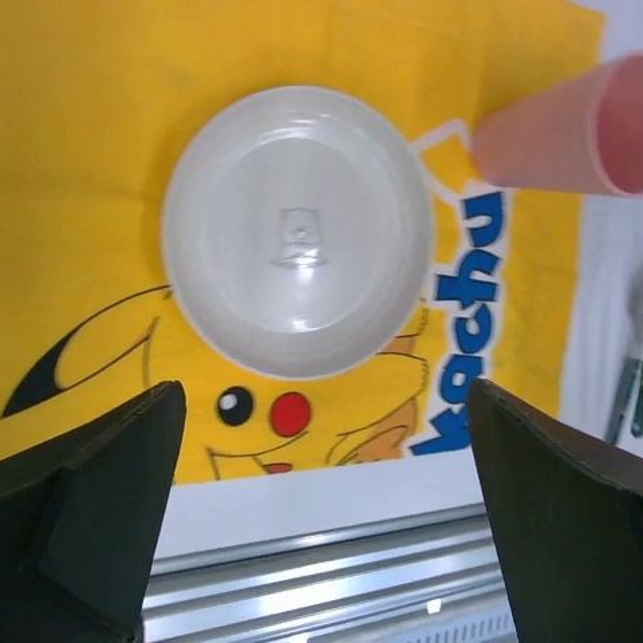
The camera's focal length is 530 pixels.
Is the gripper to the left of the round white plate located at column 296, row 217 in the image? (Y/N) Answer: N
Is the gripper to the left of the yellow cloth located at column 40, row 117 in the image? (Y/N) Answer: N
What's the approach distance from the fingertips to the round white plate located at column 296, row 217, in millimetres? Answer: 216 mm or so.
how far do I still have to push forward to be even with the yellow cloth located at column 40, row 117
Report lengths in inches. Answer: 8.1 in from the fingertips.
